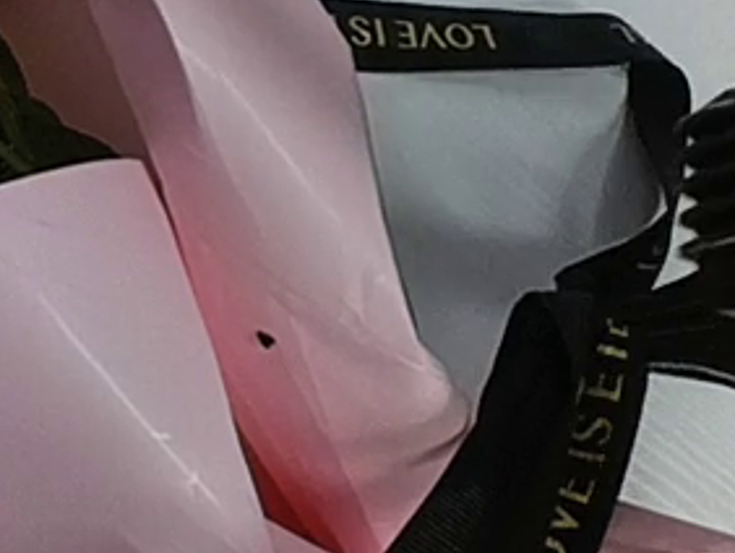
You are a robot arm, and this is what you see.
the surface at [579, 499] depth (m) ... 0.178
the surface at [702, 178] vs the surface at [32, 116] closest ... surface at [702, 178]
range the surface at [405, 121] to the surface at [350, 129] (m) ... 0.120
